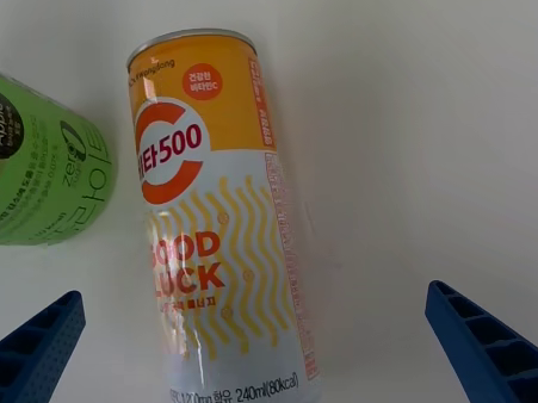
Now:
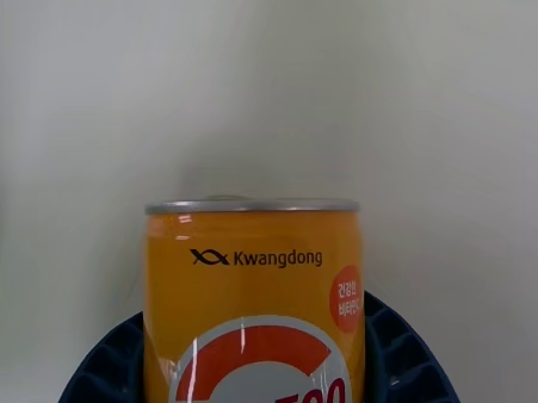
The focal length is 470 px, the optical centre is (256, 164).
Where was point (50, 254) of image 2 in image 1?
hidden
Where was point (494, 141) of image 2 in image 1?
[438, 28]
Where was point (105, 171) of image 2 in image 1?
hidden
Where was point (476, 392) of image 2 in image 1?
[434, 195]
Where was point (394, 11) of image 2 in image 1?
out of view
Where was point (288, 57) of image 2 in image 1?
out of view
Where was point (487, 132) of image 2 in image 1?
[433, 23]
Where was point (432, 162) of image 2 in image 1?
[395, 46]
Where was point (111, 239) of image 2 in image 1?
hidden
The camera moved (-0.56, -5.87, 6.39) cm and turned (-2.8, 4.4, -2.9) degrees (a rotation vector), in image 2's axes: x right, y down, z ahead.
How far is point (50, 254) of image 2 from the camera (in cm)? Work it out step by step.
Match in image 1: hidden, so can't triangulate
Depth by eye ≈ 14.8 cm
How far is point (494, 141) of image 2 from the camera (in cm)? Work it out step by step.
Match in image 1: (438, 28)
Lens distortion: small
Corrected for the turn = (438, 28) rotated by (2.8, -4.4, 2.9) degrees = (407, 15)
Shift in y = 15 − 141 = -126 px
Pixels from centre = 15 − 164 = -149 px
Depth = (focal length × move down − pixels from centre × move ahead) ÷ shift = (470 × (-5.87) − (-149) × 6.39) ÷ (-126) = (-2758.9 − (-952.11)) ÷ (-126) = -1806.79 ÷ (-126) = 14.3 cm
